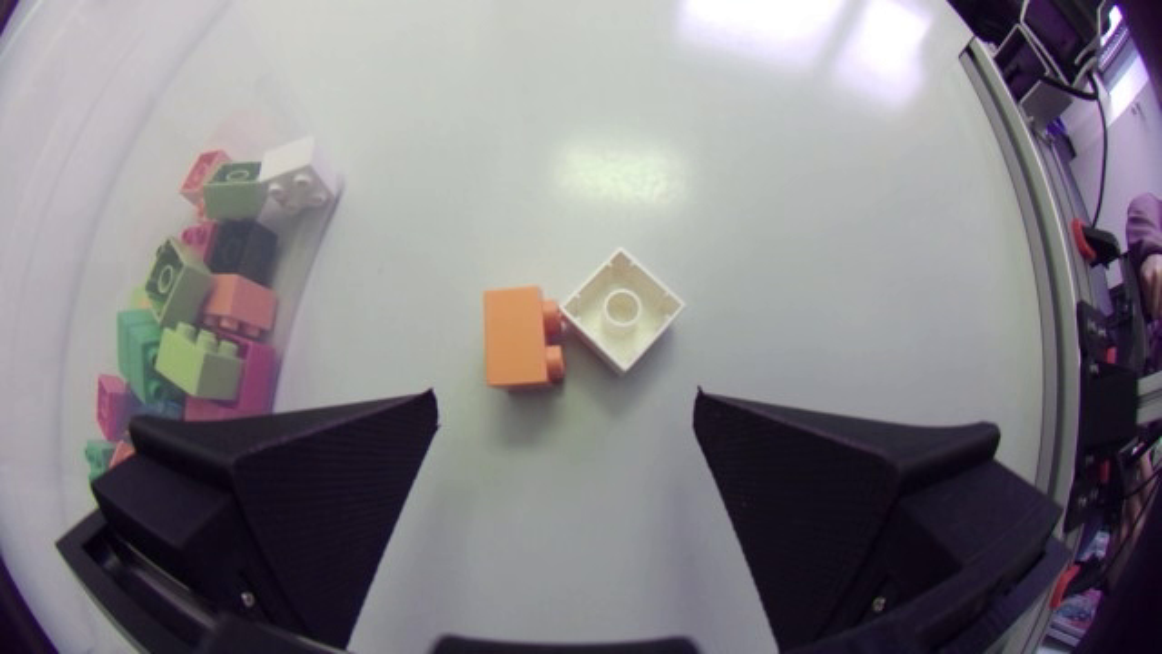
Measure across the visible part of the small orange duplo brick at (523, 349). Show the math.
Real size ≈ 3.1 cm
Edges: (522, 287), (525, 385)
Apparent size = √((525 - 522)² + (385 - 287)²) = 98 px
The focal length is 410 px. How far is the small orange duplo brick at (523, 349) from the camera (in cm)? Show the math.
Distance from the camera = focal length · real size / apparent size = 410 · 3.1 / 98 = 13.0 cm
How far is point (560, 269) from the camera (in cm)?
16.8
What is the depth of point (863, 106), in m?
0.188
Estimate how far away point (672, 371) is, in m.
0.154
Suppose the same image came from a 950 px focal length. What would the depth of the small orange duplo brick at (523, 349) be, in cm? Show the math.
Distance from the camera = focal length · real size / apparent size = 950 · 3.1 / 98 = 30.1 cm
